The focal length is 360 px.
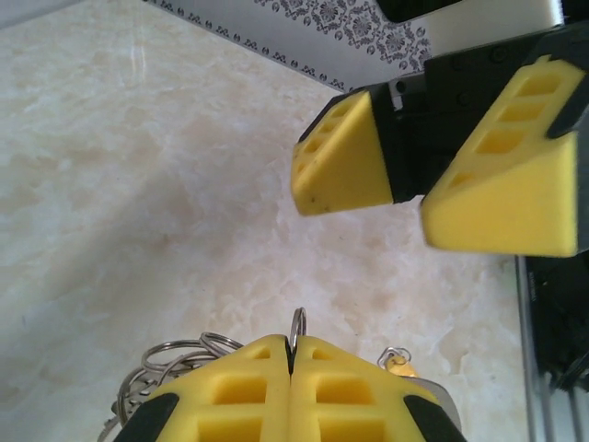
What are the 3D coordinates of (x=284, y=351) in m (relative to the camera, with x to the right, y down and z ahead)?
(-0.001, 0.029, 0.082)

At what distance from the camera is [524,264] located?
43.5 centimetres

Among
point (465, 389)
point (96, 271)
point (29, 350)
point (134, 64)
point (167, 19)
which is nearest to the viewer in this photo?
point (29, 350)

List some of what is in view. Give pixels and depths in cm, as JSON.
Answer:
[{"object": "key", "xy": [398, 366], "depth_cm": 30.7}]

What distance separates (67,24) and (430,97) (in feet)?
1.803

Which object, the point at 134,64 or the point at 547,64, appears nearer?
the point at 547,64

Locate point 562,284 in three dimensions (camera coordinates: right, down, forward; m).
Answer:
(0.292, 0.065, 0.381)

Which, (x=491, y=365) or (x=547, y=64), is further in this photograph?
(x=491, y=365)

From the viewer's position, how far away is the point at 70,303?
0.903ft

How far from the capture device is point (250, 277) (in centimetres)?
33.0

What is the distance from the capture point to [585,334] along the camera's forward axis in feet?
1.230

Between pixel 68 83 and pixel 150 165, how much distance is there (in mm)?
163

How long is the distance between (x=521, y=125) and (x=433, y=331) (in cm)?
28.9

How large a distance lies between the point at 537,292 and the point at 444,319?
13.6cm

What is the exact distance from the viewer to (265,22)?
63.8 centimetres

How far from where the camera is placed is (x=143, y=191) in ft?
1.171

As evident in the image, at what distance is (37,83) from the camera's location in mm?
412

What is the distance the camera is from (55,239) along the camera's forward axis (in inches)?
11.93
